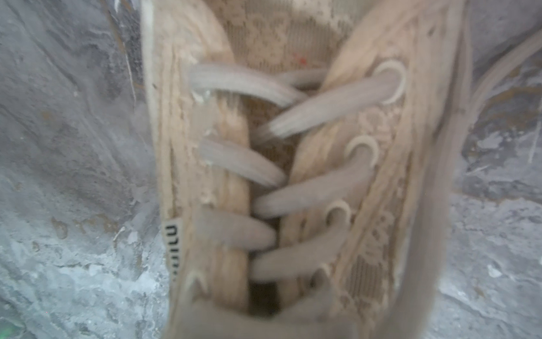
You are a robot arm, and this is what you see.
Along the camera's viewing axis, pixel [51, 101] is 13.0 cm out.
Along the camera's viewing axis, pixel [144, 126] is 12.2 cm out.
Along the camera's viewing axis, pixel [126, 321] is 16.9 cm out.
